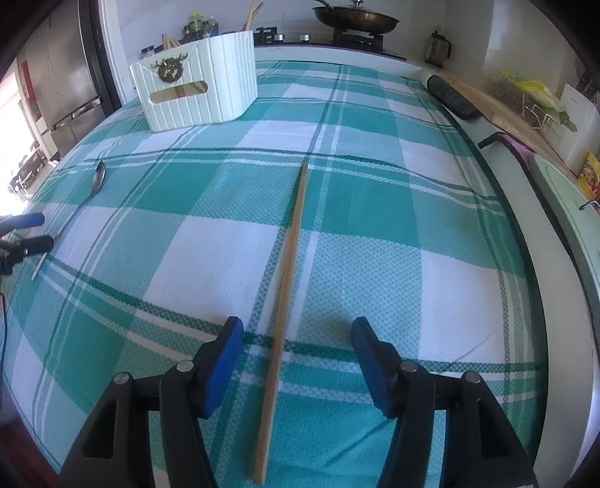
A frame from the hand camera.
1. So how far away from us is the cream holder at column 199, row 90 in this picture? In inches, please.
The cream holder at column 199, row 90 sits about 8.3 in away.
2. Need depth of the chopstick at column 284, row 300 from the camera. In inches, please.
About 5.1 in from the camera.
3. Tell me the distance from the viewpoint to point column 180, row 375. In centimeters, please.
6.7 cm or so.
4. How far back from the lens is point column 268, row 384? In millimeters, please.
Roughly 105 mm from the viewpoint.
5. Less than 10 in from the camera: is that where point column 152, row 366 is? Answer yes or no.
yes
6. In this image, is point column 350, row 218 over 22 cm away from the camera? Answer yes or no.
no
